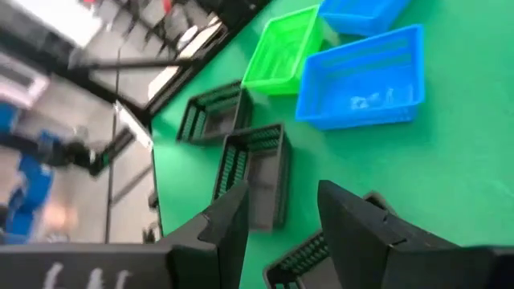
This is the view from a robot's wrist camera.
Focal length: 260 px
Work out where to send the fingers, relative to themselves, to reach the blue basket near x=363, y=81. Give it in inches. 5.6 inches to the right; 0.4 inches up; 11.7 inches forward
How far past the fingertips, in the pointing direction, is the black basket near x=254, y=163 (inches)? 12.1 inches
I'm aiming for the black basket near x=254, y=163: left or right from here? Left
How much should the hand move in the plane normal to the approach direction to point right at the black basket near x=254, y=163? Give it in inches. 0.7 inches to the left; 4.9 inches down
